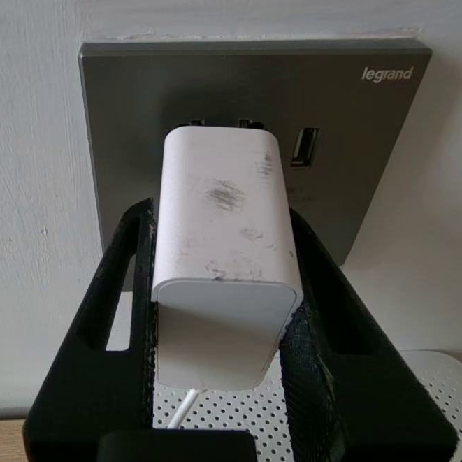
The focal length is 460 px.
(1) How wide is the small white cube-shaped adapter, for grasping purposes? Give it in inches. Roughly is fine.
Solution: 1 inch
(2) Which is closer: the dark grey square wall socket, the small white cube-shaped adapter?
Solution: the small white cube-shaped adapter
